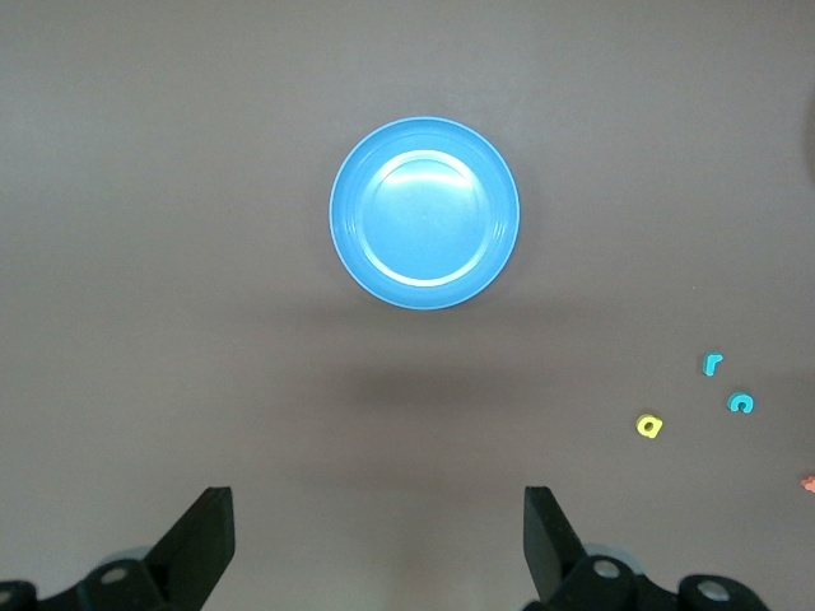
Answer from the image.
gripper-frame in-plane fingertip move to the blue plate located at (425, 210): right: 1.0 inches and up: 5.4 inches
tool tip to the blue plate located at (425, 210) along axis: 15.0 inches
